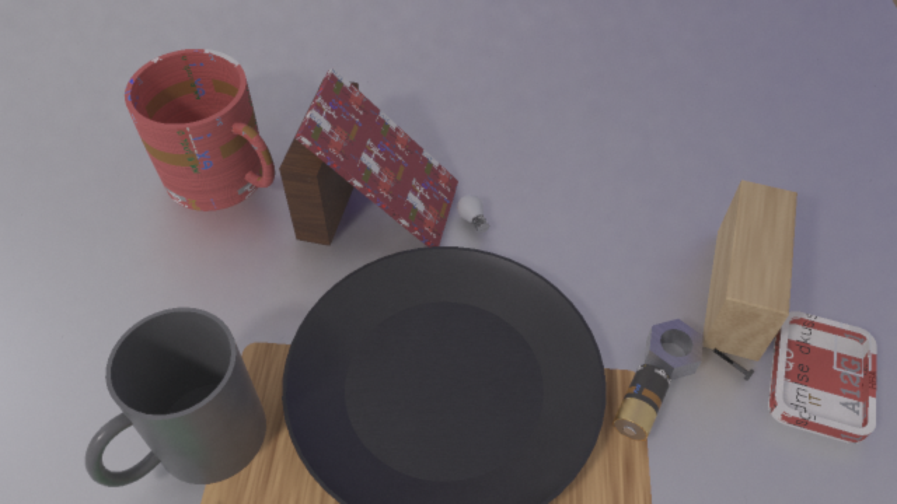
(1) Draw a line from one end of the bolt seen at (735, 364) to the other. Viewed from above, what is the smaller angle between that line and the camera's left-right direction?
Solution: 44°
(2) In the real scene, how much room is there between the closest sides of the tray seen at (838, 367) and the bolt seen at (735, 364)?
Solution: 1.4 centimeters
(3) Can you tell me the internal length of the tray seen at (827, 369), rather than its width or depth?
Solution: 8.3 centimeters
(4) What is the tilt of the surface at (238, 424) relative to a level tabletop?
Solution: 90°
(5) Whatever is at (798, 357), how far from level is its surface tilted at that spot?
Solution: 0°
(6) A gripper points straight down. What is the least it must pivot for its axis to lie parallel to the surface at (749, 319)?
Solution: 0°
